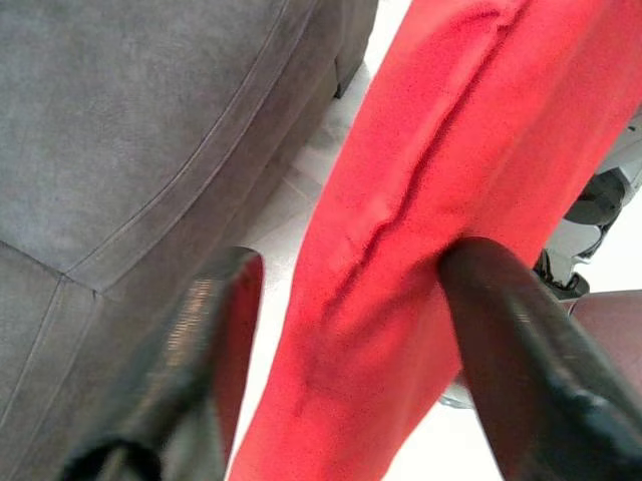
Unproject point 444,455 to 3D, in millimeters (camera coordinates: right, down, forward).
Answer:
(197, 355, 674)

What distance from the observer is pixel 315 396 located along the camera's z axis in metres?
0.109

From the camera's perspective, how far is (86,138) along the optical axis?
0.420 metres

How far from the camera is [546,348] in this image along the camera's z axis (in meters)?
0.062

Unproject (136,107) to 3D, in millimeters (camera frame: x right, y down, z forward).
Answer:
(-200, -142, 428)

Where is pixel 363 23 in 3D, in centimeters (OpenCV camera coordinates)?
(7.3, -42.1, 78.2)

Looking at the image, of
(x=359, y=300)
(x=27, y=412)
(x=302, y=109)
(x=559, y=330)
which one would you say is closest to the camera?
(x=559, y=330)

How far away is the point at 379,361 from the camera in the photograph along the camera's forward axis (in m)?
0.102

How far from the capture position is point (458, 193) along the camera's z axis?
84 millimetres

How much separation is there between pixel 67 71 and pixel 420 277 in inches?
19.47

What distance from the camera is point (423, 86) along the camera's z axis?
0.080 metres

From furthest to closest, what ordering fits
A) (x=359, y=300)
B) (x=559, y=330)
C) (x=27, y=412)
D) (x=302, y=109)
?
(x=302, y=109), (x=27, y=412), (x=359, y=300), (x=559, y=330)

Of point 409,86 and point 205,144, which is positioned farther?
point 205,144

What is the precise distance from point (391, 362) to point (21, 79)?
52.8cm

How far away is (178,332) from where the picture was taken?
0.208 feet

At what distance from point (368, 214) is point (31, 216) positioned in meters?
0.452

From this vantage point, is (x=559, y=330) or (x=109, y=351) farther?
(x=109, y=351)

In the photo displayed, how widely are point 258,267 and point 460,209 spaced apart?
4.6cm

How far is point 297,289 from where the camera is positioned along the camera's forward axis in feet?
0.342

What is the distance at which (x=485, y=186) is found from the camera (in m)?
0.088

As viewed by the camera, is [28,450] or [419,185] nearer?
[419,185]

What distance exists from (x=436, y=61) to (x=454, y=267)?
0.042 metres

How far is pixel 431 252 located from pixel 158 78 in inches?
17.18
